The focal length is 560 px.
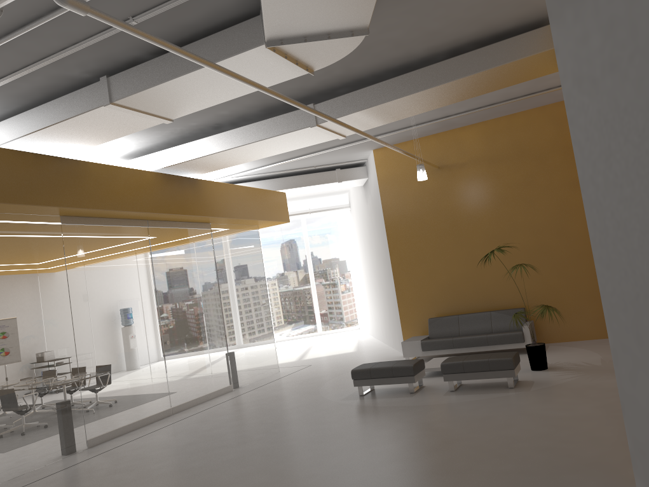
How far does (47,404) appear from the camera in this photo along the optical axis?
7.39m

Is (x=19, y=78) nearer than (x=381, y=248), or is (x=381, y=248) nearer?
(x=19, y=78)

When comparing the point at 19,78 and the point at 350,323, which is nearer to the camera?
the point at 19,78

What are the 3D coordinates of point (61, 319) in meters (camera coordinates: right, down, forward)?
(-3.62, 1.05, 7.78)

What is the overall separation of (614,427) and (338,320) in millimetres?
14888

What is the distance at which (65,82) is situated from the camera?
257 inches

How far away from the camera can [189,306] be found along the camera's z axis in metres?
10.2

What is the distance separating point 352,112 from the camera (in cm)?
779

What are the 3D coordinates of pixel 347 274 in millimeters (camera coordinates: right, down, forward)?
(820, 1104, 20187)

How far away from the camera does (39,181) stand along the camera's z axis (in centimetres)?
726

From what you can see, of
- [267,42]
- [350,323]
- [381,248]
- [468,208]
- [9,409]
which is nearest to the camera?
[267,42]

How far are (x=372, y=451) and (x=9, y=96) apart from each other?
578cm

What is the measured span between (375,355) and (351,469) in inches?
298

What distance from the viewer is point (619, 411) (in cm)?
584

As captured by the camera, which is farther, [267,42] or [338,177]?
[338,177]

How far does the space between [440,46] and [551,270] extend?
18.0 ft

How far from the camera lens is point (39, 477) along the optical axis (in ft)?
21.9

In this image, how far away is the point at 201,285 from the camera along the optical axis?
417 inches

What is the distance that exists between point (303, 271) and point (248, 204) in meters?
8.77

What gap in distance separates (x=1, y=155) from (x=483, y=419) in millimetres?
6480

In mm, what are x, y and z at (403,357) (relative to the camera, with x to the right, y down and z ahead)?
(1544, 2217, 10953)

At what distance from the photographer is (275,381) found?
36.9 ft

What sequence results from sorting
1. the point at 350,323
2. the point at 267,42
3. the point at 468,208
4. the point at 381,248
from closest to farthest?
1. the point at 267,42
2. the point at 468,208
3. the point at 381,248
4. the point at 350,323
